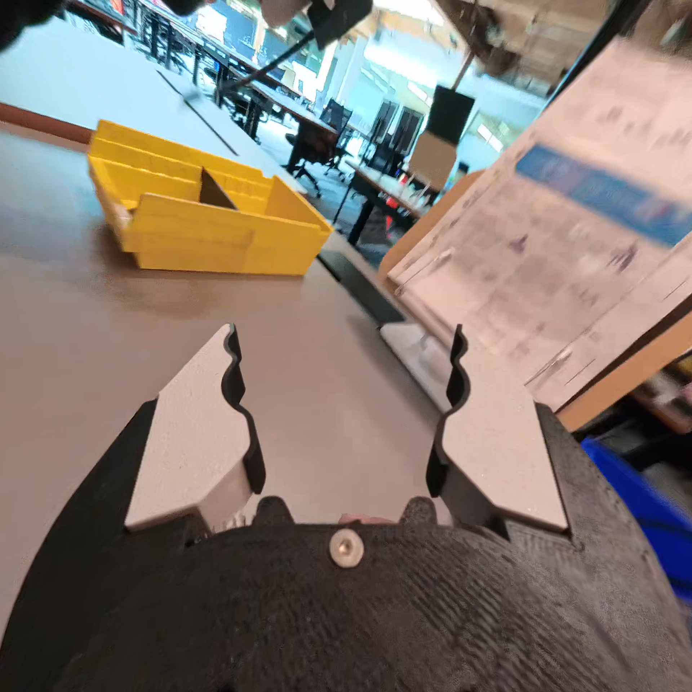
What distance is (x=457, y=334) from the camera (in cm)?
11.9

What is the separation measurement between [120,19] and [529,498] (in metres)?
3.20

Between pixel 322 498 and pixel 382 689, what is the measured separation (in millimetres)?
249

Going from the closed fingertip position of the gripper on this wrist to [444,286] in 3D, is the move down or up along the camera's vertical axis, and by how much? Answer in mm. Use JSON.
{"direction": "up", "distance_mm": 69}

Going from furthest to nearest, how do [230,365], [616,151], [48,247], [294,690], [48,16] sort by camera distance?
[616,151] > [48,247] > [48,16] > [230,365] > [294,690]

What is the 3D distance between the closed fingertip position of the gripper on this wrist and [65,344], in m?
0.27

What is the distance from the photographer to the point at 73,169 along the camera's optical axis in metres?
0.46

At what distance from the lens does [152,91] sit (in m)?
0.94

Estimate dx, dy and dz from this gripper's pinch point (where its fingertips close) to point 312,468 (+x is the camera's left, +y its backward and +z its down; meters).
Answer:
(0.033, -0.129, 0.133)

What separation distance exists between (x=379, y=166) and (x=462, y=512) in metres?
4.64

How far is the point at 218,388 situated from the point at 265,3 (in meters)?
0.40

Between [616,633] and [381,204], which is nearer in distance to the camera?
[616,633]

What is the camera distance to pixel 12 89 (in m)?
0.52

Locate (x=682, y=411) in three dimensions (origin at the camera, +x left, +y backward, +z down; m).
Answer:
(-1.369, -1.181, 0.268)

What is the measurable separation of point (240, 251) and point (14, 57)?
30.53 inches

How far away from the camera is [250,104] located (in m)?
3.45

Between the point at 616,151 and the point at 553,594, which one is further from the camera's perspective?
the point at 616,151

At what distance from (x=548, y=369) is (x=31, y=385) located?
49.8 cm

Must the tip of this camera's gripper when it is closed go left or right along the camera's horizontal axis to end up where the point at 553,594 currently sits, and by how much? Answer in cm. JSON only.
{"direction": "right", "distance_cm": 3.2}

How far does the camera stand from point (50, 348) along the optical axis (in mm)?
250

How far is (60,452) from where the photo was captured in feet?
0.67

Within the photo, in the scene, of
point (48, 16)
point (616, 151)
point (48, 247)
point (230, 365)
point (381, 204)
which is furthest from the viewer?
point (381, 204)

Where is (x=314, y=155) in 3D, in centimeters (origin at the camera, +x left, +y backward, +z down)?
(38.1, -347.2, -227.4)

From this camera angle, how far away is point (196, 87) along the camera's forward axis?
4.494ft

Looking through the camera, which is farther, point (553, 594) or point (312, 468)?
point (312, 468)

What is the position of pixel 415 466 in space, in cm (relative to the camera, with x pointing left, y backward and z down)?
(-8.2, -34.3, 14.2)

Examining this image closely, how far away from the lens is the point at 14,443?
19.6 cm
